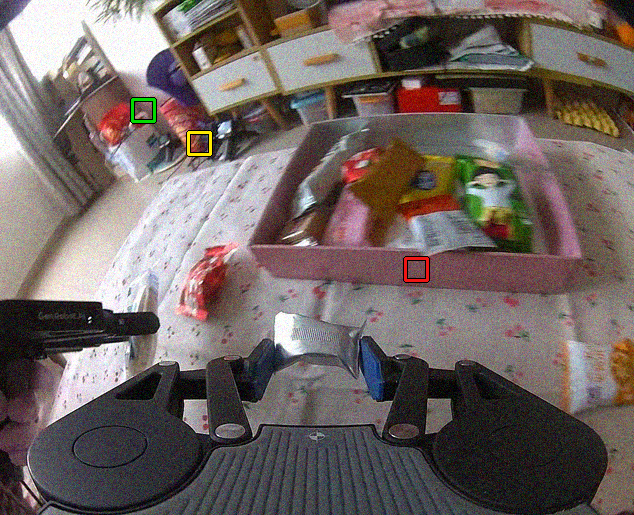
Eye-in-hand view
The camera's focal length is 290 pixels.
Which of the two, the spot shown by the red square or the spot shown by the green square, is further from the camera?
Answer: the spot shown by the green square
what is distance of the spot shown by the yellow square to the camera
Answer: about 130.4 centimetres
